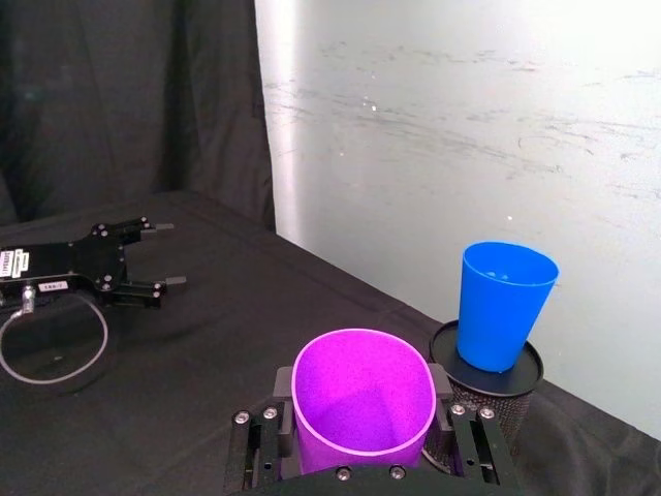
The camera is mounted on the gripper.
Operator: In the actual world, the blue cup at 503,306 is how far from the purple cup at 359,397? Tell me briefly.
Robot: They're about 140 mm apart.
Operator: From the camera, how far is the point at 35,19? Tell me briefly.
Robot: Close to 659 mm.
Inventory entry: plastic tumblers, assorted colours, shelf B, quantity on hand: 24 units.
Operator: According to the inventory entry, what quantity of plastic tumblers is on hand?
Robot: The inventory entry lists 24 units of plastic tumblers on hand.
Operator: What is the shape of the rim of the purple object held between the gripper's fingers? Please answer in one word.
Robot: Circular
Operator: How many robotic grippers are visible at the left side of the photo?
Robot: There is one robotic gripper at the left side of the photo.
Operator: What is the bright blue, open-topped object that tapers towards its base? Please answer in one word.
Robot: Cup
